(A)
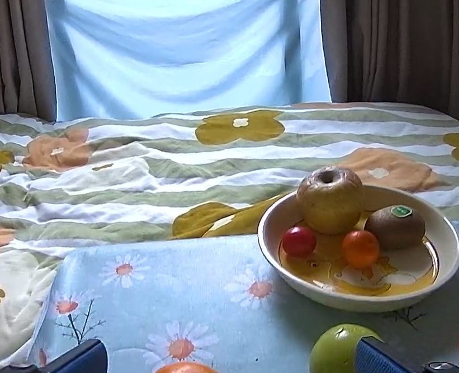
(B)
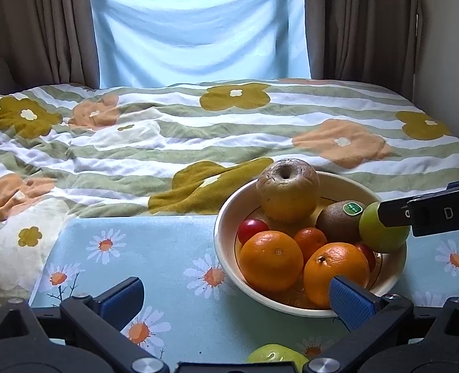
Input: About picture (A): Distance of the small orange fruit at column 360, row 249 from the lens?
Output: about 36 centimetres
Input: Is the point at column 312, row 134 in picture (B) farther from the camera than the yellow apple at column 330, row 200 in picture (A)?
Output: yes
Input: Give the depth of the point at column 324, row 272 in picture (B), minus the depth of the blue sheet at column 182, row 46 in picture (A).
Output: -138 centimetres
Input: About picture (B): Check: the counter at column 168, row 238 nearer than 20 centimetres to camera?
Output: no
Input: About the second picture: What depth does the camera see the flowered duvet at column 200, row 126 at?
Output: about 95 centimetres
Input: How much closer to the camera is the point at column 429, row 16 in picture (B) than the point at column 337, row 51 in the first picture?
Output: 54 centimetres
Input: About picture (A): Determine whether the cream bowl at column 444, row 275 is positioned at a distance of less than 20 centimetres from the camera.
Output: no
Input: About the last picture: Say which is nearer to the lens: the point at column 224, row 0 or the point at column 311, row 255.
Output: the point at column 311, row 255
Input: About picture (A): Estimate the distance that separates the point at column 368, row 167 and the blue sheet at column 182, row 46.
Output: about 97 centimetres
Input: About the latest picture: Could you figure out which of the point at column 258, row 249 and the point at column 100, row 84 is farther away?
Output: the point at column 100, row 84
